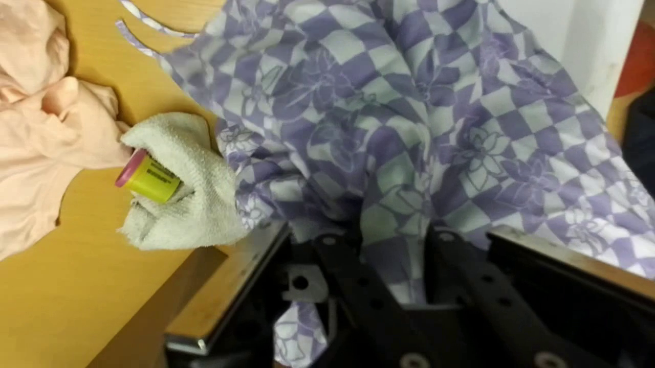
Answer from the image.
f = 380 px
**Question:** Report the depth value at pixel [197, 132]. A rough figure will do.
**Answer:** 0.43 m

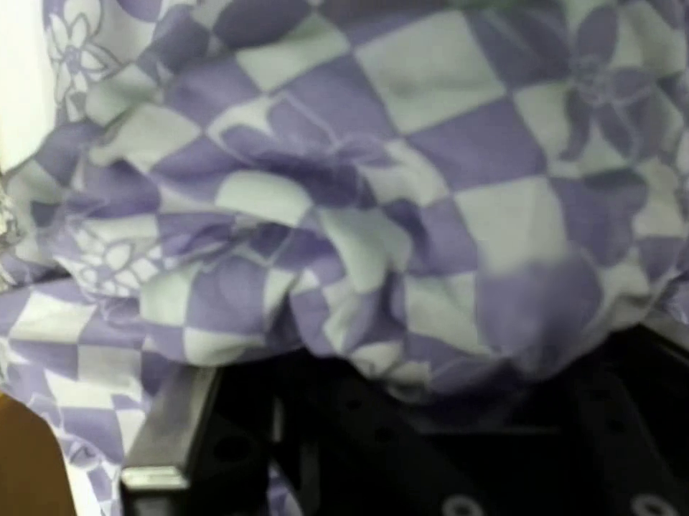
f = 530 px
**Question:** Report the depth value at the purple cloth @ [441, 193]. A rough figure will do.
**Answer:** 0.09 m

